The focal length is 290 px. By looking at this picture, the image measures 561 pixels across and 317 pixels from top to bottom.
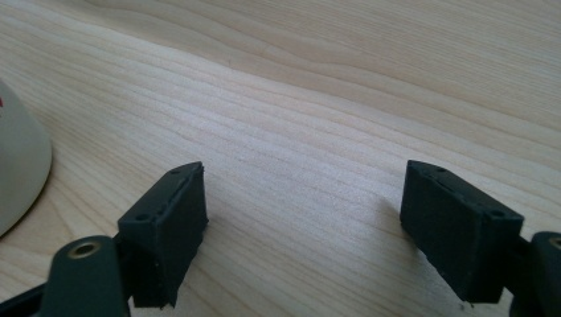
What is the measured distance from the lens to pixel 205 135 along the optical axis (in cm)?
12.5

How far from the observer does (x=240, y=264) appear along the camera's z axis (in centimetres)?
9.8

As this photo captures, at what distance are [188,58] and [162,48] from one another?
0.02 metres

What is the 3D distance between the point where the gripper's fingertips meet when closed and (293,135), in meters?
0.02

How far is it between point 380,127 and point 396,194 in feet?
0.11

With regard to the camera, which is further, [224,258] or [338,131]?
[338,131]

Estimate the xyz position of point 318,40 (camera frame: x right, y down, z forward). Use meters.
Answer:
(0.021, -0.065, 0.158)

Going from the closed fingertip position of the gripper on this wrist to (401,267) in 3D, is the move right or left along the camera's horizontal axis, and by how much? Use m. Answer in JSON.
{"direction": "right", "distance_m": 0.033}

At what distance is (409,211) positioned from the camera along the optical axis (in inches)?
3.35

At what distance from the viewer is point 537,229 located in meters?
0.11

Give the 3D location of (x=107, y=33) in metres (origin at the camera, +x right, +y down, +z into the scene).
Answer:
(-0.096, -0.070, 0.159)

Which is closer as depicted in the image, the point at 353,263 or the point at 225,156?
the point at 353,263

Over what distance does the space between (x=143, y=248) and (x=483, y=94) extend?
0.16m

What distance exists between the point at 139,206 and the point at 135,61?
0.11 metres

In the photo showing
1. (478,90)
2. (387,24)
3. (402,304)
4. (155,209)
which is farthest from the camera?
(387,24)

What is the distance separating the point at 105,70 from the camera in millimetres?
145

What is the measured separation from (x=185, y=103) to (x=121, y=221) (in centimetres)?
8.4

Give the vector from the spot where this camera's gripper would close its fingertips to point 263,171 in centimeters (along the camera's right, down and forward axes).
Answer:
(-1.5, -0.1, 0.5)

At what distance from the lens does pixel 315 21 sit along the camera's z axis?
0.17m

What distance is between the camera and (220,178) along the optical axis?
4.52 inches

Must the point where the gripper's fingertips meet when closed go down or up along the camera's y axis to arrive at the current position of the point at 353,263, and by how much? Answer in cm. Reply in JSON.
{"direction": "down", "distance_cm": 3.0}

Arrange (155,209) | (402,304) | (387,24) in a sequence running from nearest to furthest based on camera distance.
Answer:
(155,209)
(402,304)
(387,24)

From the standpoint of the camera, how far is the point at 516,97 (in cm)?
13.9

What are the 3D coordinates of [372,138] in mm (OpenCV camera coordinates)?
(40, -9, 126)

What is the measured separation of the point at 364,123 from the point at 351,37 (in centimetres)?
6.0

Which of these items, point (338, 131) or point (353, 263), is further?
point (338, 131)

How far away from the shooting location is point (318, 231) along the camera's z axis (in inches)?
4.12
